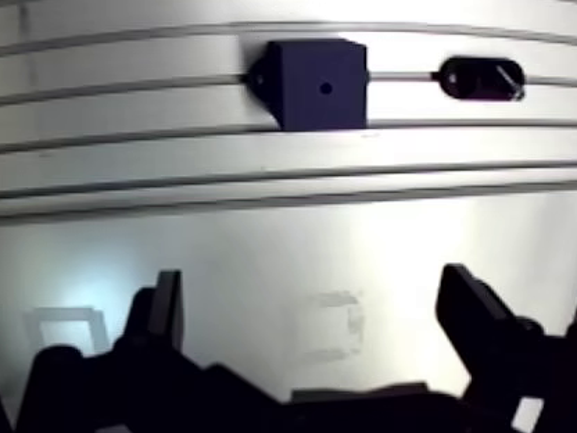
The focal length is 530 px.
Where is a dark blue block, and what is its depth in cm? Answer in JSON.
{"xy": [316, 83], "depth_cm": 43.3}
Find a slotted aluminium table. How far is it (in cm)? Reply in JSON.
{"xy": [258, 231], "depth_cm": 55.1}
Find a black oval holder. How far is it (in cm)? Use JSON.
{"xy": [484, 77], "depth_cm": 47.9}
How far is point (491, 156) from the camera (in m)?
0.538
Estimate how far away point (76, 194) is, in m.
0.538
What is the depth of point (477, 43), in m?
0.487
